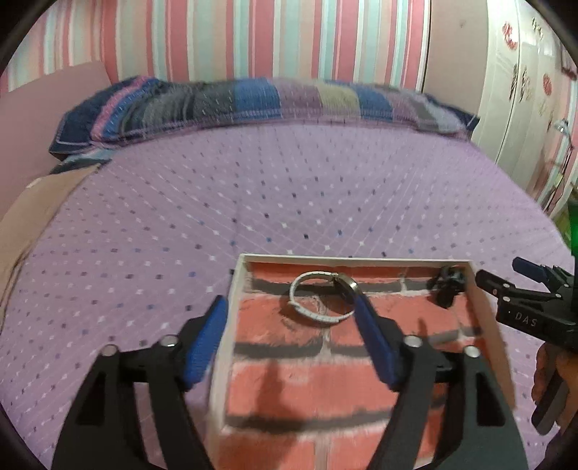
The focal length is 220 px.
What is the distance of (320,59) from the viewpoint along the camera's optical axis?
1071 mm

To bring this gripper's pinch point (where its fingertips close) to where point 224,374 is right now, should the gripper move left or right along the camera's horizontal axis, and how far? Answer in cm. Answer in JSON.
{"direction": "left", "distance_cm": 6.0}

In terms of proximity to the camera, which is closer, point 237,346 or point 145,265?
point 237,346

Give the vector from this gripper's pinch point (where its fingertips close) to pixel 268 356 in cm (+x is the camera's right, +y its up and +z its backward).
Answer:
(-2.0, -8.6, -7.1)

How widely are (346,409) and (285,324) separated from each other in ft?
0.373

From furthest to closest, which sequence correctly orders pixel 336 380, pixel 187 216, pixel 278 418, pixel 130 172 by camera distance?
1. pixel 130 172
2. pixel 187 216
3. pixel 336 380
4. pixel 278 418

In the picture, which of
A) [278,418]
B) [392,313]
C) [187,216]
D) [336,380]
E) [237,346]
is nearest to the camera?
[278,418]

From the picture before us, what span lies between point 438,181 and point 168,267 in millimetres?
639

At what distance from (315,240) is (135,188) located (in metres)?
0.429

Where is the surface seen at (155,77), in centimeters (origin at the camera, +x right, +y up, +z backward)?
(-82.6, 98.4, -92.1)

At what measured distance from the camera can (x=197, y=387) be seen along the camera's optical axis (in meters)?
0.170

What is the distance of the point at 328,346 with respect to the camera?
210 millimetres

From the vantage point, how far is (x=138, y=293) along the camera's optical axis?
0.797ft

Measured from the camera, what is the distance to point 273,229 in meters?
0.334

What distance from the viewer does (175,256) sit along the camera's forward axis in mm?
294

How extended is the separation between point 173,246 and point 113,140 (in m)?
0.765

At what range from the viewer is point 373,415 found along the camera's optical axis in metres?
0.152

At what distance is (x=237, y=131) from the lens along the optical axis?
680 mm

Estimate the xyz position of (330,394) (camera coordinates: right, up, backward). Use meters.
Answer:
(0.040, -0.151, -0.172)

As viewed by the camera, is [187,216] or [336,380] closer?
[336,380]

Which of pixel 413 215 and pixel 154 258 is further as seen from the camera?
pixel 413 215

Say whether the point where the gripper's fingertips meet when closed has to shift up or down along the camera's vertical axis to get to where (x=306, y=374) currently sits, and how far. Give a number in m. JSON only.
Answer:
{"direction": "down", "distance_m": 0.100}

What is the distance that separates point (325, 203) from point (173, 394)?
36.6 cm

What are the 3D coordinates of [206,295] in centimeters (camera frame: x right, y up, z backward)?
(-10.1, -7.1, -25.1)

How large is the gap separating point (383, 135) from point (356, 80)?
828 mm

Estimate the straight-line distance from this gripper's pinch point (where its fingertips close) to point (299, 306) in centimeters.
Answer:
9.6

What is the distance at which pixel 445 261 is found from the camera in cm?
25.3
